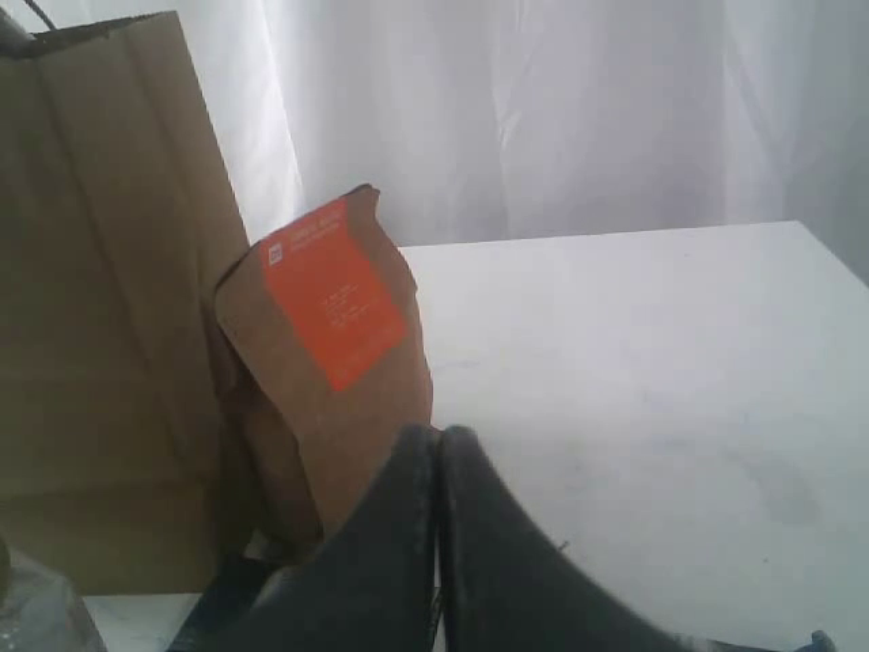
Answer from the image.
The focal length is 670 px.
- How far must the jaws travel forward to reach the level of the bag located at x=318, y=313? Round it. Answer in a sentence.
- Only counting the approach direction, the bag located at x=318, y=313 is forward of the fingertip plane by 21 cm.
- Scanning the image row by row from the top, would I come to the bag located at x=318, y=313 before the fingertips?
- Yes.
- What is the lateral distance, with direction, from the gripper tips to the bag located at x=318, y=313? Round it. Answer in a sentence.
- Lining my fingers up with the bag located at x=318, y=313 takes a sideways move of 6 cm to the left.
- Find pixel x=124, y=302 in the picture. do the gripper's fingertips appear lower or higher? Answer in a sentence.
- In the picture, the gripper's fingertips appear lower than pixel x=124, y=302.
